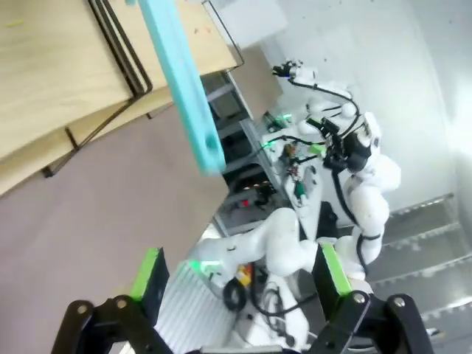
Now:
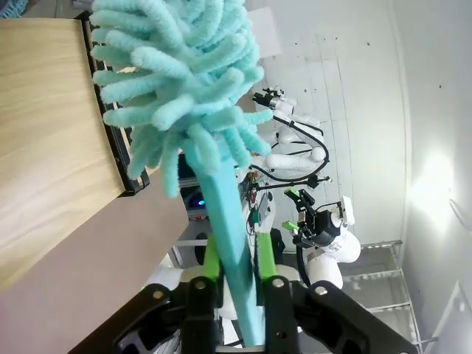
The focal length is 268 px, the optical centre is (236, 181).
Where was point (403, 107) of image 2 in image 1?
[423, 55]
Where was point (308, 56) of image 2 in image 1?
[319, 25]
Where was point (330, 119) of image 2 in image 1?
[356, 82]
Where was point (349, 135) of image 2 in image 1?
[378, 94]
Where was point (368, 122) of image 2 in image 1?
[393, 78]
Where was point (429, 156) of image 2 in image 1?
[459, 97]
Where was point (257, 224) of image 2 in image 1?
[304, 196]
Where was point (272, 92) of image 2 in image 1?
[290, 62]
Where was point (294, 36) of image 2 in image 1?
[300, 10]
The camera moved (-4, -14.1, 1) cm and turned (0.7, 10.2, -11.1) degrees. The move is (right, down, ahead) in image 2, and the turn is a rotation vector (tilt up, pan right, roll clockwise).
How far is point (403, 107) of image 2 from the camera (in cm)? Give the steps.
Same point in image 1: (423, 55)
Lens distortion: too large to triangulate
Estimated depth ~ 266.8 cm
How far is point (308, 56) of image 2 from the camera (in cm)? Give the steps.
Same point in image 1: (319, 25)
Lens distortion: too large to triangulate
Estimated depth ~ 278.8 cm
